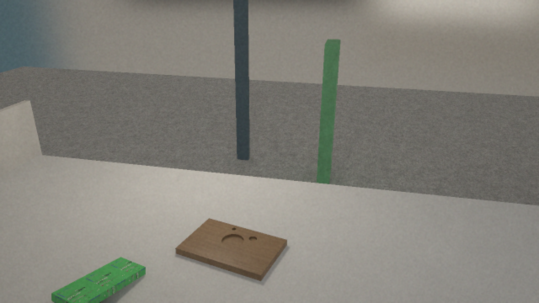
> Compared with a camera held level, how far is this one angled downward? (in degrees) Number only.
23
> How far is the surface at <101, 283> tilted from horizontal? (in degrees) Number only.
10
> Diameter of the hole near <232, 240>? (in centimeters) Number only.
5
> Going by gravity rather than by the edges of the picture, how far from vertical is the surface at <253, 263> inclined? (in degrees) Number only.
90
